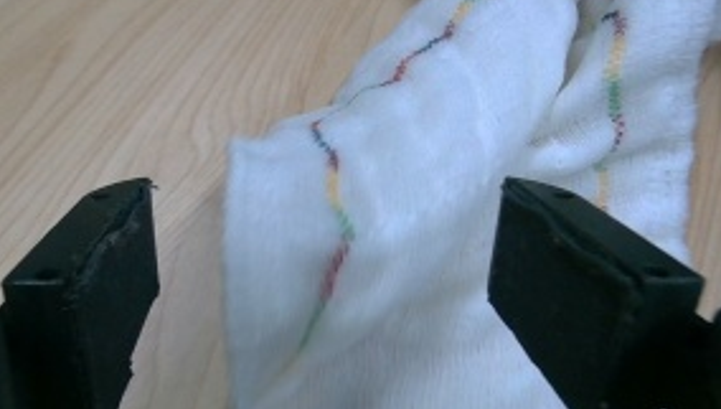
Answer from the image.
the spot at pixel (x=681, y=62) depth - 20.5 cm
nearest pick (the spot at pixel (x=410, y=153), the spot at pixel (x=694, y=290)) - the spot at pixel (x=694, y=290)
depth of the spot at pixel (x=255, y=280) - 13.6 cm
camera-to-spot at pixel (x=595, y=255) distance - 8.3 cm
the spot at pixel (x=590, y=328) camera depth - 8.2 cm
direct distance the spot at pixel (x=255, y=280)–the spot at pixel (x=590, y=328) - 8.0 cm
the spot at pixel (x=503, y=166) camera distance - 17.3 cm
